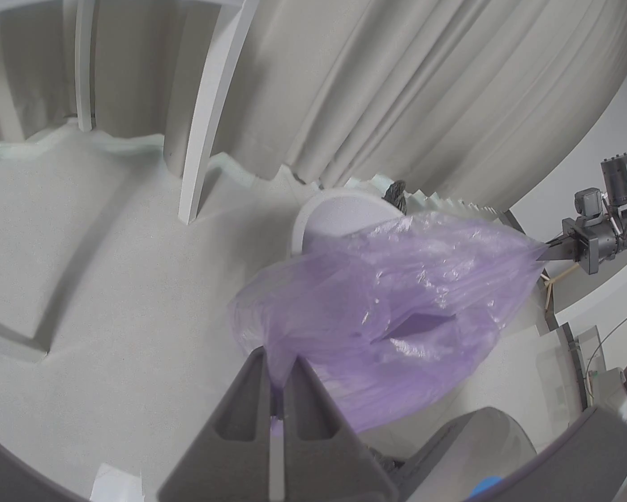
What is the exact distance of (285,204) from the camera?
1.832 feet

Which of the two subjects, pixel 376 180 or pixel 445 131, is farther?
pixel 376 180

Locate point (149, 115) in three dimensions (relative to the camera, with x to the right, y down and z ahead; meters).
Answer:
(-0.335, -0.282, 0.356)

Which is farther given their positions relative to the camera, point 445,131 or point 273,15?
point 445,131

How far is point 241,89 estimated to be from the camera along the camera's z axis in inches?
15.16

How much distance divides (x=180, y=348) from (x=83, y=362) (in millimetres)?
140

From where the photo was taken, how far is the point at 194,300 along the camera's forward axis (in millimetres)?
333

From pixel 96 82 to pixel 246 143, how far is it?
0.353m

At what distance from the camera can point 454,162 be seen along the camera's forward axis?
905 millimetres

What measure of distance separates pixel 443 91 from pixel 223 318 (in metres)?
0.800

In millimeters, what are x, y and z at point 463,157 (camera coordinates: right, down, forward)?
(666, -385, 888)

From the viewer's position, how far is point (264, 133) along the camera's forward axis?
0.448 m

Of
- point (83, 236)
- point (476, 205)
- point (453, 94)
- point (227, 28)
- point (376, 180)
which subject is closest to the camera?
point (227, 28)

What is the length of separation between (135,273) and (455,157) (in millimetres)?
1125

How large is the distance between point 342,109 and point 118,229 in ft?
1.653

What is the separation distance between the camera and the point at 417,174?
87.3cm

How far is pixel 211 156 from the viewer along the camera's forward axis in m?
0.504

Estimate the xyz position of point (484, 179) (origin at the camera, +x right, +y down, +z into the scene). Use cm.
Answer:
(103.8, -39.5, 121.4)

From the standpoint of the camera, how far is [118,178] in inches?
13.61

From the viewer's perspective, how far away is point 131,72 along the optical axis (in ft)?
0.864

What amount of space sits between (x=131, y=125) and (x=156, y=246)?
0.279m

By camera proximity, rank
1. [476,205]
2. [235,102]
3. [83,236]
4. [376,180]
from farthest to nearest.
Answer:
[476,205] > [376,180] > [235,102] > [83,236]

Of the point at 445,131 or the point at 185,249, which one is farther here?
the point at 445,131
